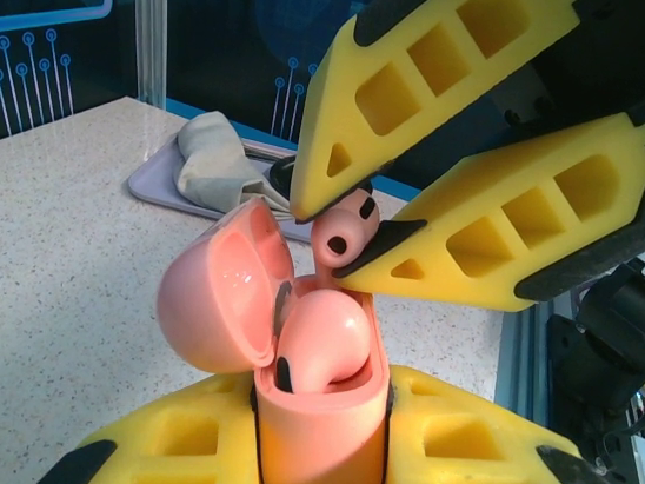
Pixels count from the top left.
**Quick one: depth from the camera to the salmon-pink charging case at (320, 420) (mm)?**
about 63mm

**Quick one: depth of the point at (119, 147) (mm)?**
about 670mm

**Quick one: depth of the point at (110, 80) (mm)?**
about 774mm

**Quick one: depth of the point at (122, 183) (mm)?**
about 600mm

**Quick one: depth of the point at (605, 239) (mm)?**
about 86mm

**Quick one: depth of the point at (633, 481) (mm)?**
about 387mm

